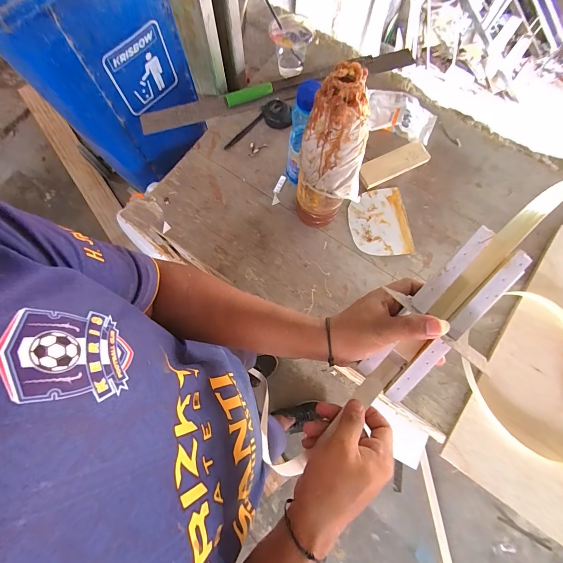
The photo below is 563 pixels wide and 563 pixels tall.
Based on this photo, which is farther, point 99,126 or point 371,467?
point 99,126

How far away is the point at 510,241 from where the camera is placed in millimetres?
301

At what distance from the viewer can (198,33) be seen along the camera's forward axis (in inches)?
22.62

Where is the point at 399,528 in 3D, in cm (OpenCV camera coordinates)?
(45.4, 95.3, 114.9)

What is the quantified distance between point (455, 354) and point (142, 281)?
0.550 meters

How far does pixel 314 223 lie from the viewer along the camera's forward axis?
58.8 cm

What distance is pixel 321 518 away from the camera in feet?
0.804

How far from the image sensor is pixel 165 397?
8.75 inches

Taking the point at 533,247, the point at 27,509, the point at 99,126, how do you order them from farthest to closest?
1. the point at 99,126
2. the point at 533,247
3. the point at 27,509

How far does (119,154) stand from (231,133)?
0.692m

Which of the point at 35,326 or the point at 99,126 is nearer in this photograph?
the point at 35,326

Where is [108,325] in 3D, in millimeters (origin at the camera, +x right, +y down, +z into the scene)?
(-118, 30, 204)

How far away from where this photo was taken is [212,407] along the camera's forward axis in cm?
30.0

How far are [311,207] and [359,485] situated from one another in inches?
16.15

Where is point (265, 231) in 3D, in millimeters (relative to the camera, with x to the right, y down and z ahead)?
(-32, -103, 613)

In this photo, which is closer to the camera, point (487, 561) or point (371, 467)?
point (371, 467)

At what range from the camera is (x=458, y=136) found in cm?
66.4

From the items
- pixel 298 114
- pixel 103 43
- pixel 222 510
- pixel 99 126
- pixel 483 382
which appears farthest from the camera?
pixel 99 126

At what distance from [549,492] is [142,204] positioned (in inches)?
35.19

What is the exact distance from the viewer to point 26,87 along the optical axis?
5.454 feet

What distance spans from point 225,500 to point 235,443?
54 millimetres

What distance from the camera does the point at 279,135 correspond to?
0.667 m

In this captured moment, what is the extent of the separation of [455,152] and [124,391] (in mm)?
760
